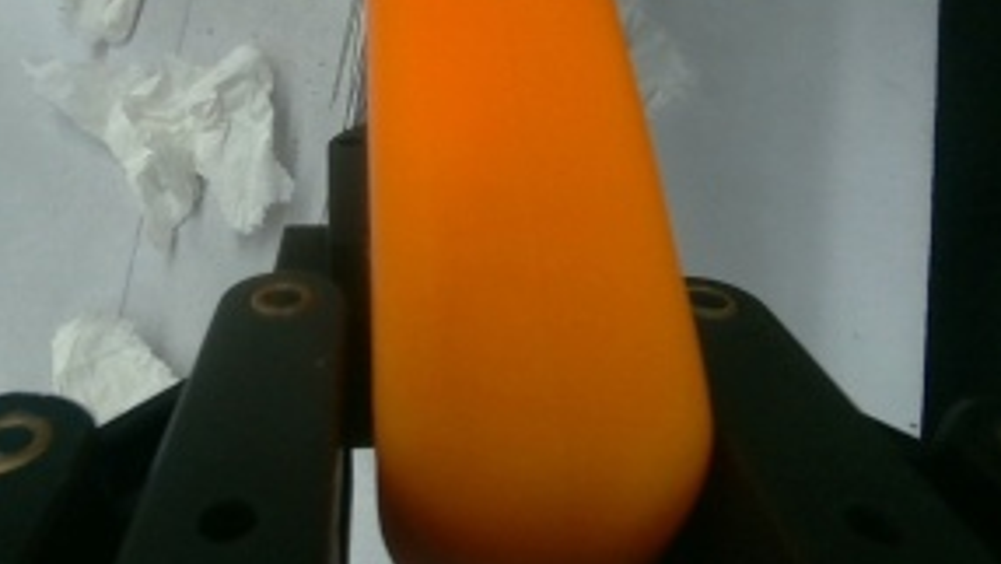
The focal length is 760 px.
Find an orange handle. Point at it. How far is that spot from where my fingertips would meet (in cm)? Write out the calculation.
Where the fingertips would meet: at (432, 226), depth ~ 10.8 cm
Orange handle: at (540, 397), depth ~ 6.7 cm
Ahead = object depth - fingertip depth = 6.7 - 10.8 = -4.1 cm
Right of the fingertips ~ 0.8 cm
Down from the fingertips ~ 1.7 cm
Distance = sqrt(ahead**2 + right**2 + down**2) = sqrt((-4.1)**2 + 0.8**2 + 1.7**2) = 4.5 cm
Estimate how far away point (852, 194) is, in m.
0.197
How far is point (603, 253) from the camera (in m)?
0.073
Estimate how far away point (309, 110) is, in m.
0.196
